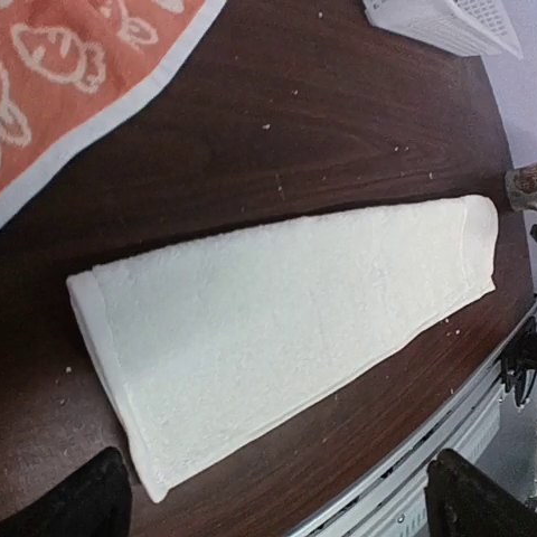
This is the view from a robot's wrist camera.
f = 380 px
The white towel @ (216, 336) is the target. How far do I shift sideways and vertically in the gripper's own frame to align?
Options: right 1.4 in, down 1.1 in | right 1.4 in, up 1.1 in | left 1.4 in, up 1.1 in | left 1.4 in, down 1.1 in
left 1.4 in, down 1.1 in
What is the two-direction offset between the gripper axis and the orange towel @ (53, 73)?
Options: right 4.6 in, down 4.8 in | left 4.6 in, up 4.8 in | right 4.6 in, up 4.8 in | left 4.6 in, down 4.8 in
left 4.6 in, up 4.8 in
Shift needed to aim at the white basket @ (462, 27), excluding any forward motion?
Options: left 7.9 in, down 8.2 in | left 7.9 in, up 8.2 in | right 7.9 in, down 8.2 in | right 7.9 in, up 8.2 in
right 7.9 in, up 8.2 in
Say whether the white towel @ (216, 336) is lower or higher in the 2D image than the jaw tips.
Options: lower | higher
higher
